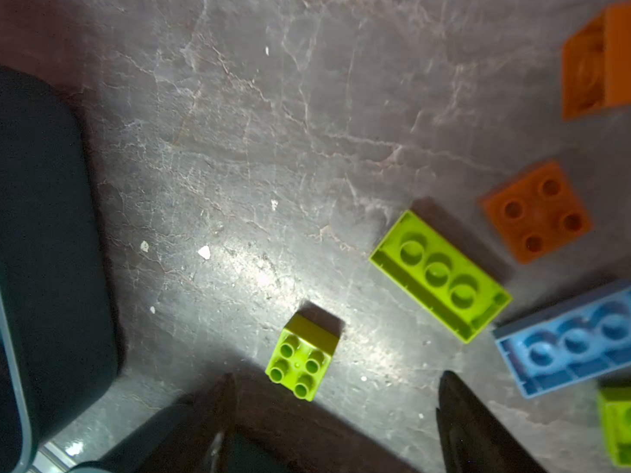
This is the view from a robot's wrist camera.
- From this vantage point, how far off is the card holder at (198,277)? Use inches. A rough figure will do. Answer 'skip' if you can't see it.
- skip
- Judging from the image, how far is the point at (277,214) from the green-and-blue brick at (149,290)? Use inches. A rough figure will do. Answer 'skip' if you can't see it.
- skip
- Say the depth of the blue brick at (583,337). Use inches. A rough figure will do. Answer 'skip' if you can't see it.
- Approx. 5 inches
